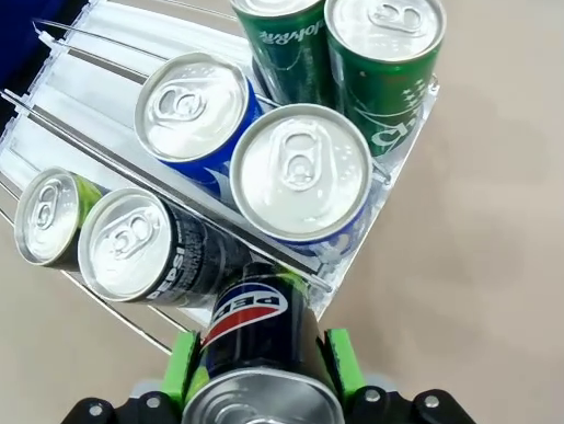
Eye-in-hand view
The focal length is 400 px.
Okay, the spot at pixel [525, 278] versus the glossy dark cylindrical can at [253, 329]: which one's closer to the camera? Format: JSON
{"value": "glossy dark cylindrical can at [253, 329]"}
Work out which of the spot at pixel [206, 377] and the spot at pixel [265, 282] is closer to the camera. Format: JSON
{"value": "spot at pixel [206, 377]"}
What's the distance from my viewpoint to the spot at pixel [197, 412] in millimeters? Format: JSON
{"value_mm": 107}
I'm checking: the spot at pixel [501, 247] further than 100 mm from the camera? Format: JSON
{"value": true}
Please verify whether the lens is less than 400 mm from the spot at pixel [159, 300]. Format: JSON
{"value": true}
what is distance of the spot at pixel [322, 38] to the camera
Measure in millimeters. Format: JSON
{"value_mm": 180}
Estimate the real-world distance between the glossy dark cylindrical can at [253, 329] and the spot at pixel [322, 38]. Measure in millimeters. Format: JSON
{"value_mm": 137}
